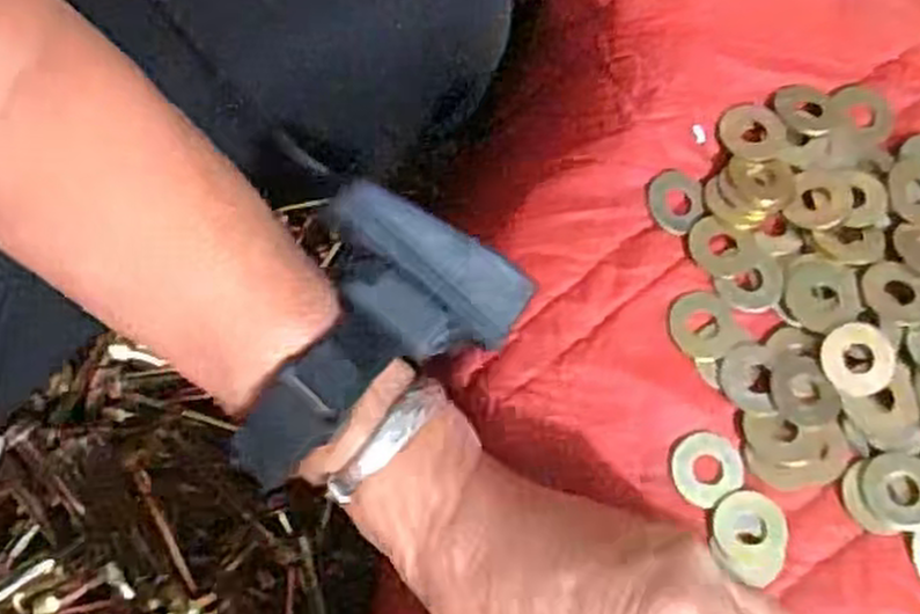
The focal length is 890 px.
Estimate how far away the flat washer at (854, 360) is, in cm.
31.4
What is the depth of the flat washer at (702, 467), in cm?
31.0
